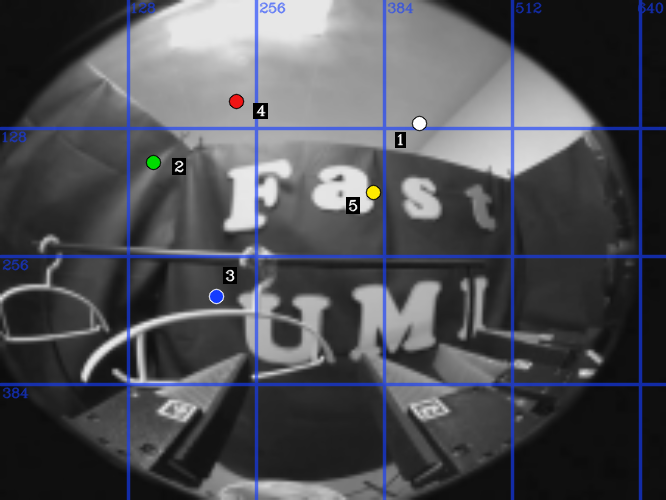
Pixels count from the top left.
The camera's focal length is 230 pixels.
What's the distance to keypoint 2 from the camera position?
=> 22.9 inches
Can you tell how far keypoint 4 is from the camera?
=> 51.9 inches
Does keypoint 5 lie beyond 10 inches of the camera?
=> Yes
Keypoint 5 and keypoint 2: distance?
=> 34.3 inches
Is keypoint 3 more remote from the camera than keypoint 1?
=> No
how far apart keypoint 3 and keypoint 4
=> 69.8 inches
